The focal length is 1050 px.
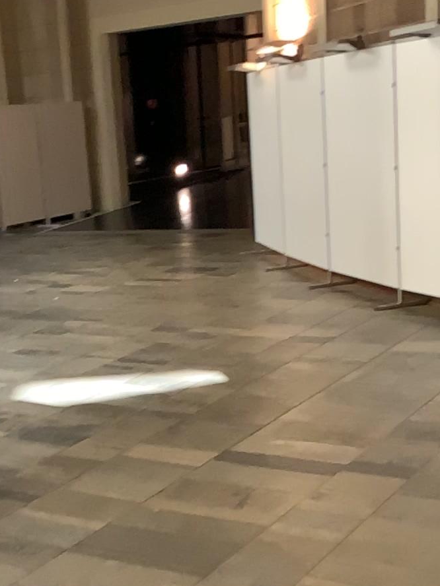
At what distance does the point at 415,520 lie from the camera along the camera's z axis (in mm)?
4004

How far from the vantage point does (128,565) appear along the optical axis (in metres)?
3.73

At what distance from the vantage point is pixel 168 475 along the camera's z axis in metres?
4.64

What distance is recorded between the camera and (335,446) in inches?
193

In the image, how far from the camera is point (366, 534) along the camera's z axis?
3.89 metres
